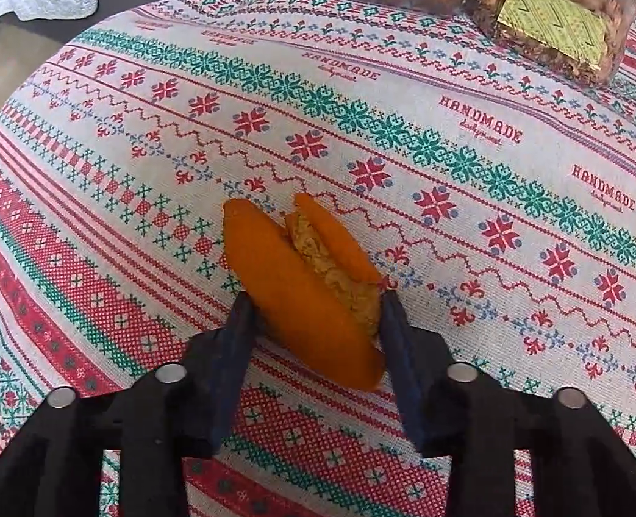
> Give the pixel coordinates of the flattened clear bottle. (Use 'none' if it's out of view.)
none
> How far does the camera sit from point (86, 24)?
0.431 metres
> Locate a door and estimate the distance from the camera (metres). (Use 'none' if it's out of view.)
none
> Distance of point (388, 480) from the lens?
0.104 metres
